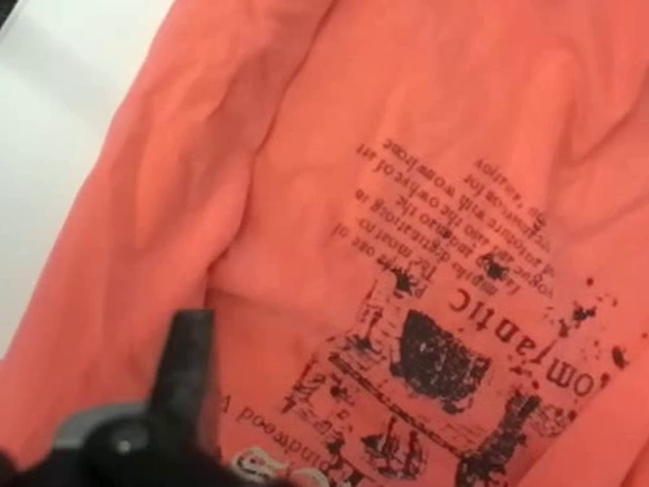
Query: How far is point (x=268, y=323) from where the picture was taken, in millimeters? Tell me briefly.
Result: Looking through the camera, point (x=268, y=323) is about 442 millimeters away.
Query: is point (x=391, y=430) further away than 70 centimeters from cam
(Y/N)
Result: N.
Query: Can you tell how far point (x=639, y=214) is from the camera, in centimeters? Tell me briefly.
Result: The camera sees point (x=639, y=214) at a depth of 44.9 centimeters.
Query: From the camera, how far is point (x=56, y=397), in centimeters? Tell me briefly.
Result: Seen from the camera, point (x=56, y=397) lies at a depth of 40.1 centimeters.
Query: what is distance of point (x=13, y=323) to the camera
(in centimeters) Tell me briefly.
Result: Looking through the camera, point (x=13, y=323) is about 43.0 centimeters away.
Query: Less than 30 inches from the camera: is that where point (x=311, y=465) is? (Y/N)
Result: Y.
